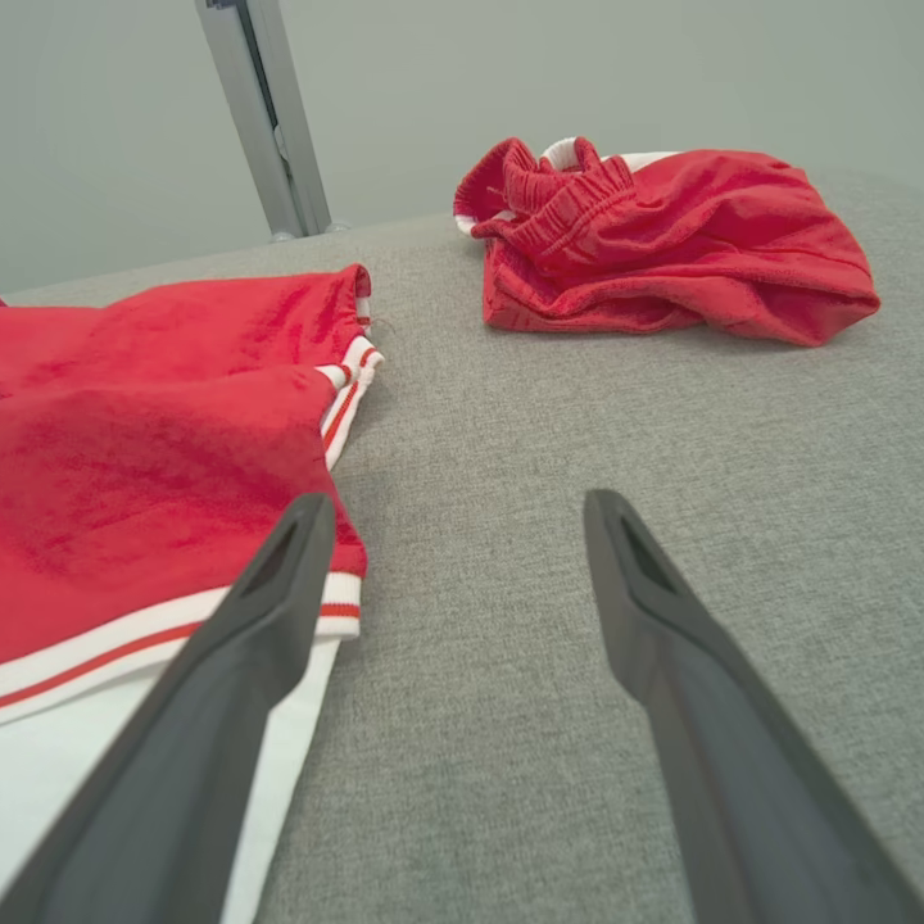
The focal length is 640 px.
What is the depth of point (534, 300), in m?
0.259
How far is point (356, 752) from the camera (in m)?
0.156
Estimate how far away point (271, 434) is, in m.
0.168
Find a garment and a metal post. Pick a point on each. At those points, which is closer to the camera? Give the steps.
Garment: pixel (0, 474), depth ≈ 19.7 cm
Metal post: pixel (261, 117), depth ≈ 67.6 cm
Compare the depths: 19.7 < 67.6
Closer: garment
